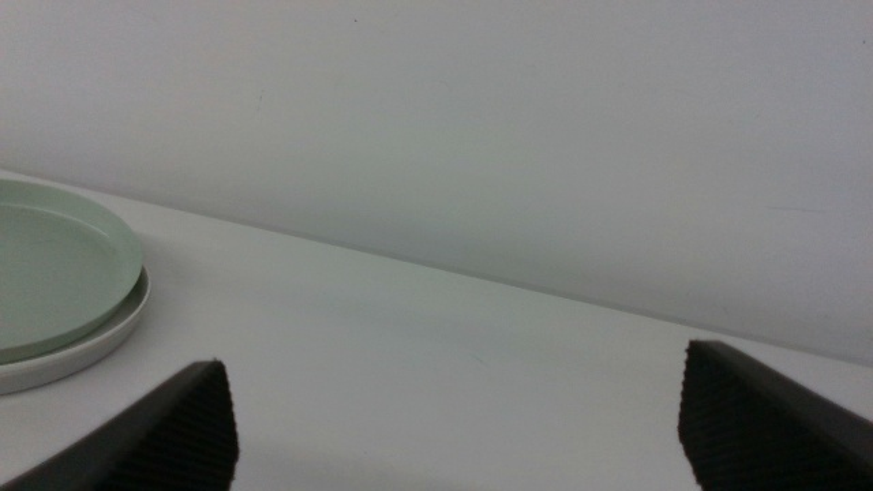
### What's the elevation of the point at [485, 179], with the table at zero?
about 8.4 cm

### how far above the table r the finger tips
about 19.0 cm

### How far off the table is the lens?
about 26.6 cm

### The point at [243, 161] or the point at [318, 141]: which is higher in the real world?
the point at [318, 141]

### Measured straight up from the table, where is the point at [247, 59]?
about 13.8 cm

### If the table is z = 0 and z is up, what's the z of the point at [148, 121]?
about 5.5 cm

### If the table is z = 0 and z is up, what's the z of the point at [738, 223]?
about 10.4 cm

